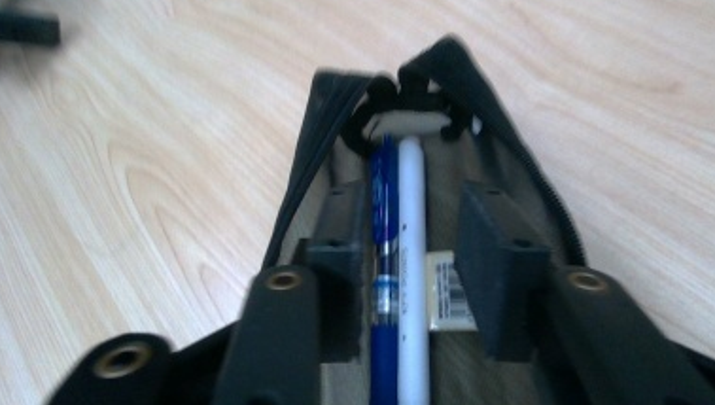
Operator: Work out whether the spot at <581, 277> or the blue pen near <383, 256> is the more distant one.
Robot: The blue pen near <383, 256>
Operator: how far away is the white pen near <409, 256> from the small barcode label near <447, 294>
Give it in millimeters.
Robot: About 23 mm
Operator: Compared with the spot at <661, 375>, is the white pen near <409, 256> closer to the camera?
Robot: No
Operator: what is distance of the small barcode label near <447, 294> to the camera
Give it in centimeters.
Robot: About 17.1 cm
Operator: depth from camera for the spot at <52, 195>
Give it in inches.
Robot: About 10.3 in
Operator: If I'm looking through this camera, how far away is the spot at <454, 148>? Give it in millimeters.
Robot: About 207 mm
